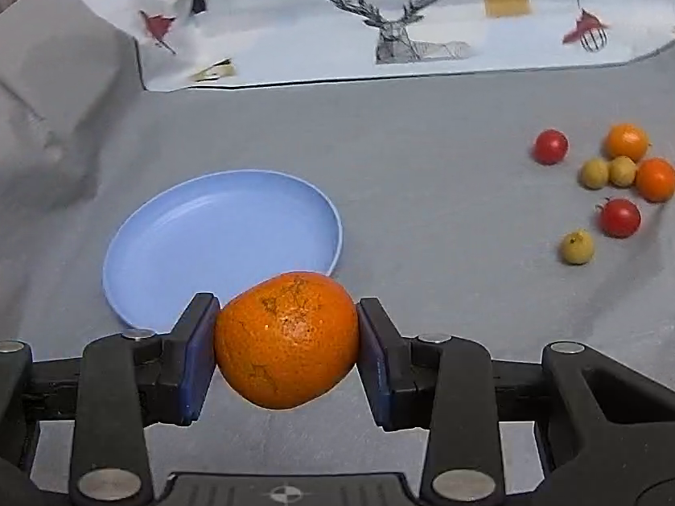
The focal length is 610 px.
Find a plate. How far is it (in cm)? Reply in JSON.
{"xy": [163, 226], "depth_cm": 53.4}
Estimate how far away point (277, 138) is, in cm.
62.9
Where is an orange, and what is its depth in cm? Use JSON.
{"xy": [286, 338], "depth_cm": 11.7}
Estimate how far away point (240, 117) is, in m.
0.68
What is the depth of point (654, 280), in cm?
37.4
